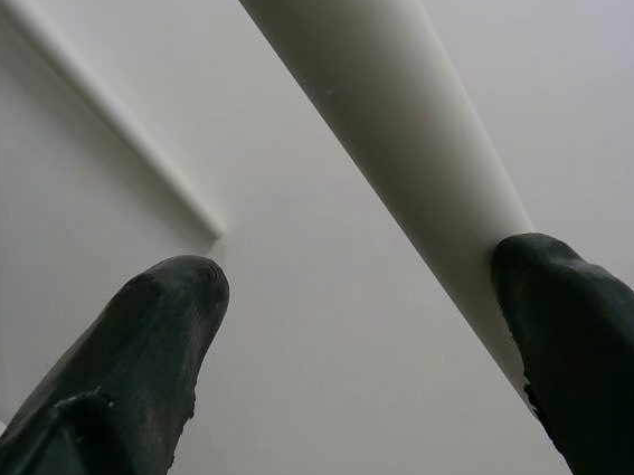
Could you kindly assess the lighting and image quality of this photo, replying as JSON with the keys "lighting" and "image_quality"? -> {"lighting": "dim and soft", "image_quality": "slightly soft, with low contrast in the pale areas"}
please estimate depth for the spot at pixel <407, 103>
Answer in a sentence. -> The z-distance from the camera to the spot at pixel <407, 103> is 8.3 cm.
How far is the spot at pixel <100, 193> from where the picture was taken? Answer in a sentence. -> The z-distance from the camera to the spot at pixel <100, 193> is 44.2 cm.
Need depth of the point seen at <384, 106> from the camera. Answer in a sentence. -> Relative to the camera, the point seen at <384, 106> sits at a depth of 8.3 cm.
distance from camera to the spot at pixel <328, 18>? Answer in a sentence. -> Relative to the camera, the spot at pixel <328, 18> sits at a depth of 7.4 cm.
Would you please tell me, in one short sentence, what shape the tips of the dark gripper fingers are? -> The fingertips are rounded and blunt.
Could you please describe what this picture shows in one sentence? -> Two dark gripper fingers reach in from the bottom of the view, with the right one against a smooth, pale bar that runs diagonally in front of a plain whitish surface.
